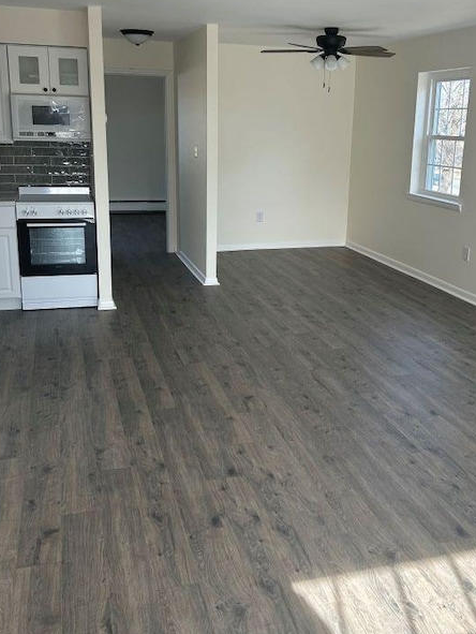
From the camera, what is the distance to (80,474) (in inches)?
124

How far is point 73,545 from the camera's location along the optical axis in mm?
2634

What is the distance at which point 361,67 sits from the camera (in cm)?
768

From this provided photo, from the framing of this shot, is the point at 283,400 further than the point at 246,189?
No

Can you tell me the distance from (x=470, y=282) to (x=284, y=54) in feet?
11.7

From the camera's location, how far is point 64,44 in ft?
18.2

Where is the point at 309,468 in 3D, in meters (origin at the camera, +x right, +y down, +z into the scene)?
(0.35, 0.73, 3.21)

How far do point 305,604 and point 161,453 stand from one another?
1.24 metres

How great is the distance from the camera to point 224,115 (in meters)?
7.59

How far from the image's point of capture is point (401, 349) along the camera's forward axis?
4.84 m

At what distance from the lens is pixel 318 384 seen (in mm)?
4200

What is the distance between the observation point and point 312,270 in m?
7.19

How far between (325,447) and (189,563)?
111 cm

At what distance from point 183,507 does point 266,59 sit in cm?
604

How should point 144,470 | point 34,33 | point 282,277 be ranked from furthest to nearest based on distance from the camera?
1. point 282,277
2. point 34,33
3. point 144,470

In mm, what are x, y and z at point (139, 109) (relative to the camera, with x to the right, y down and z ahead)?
(-1593, -3368, 10598)

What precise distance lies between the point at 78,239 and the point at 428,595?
13.5 ft

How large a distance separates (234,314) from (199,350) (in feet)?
2.98

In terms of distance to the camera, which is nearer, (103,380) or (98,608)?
(98,608)

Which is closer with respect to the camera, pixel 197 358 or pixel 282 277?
pixel 197 358

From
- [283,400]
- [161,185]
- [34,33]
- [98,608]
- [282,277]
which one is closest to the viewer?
[98,608]

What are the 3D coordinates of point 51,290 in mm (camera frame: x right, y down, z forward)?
(-1572, -230, 5622)

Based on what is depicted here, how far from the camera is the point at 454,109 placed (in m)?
6.17
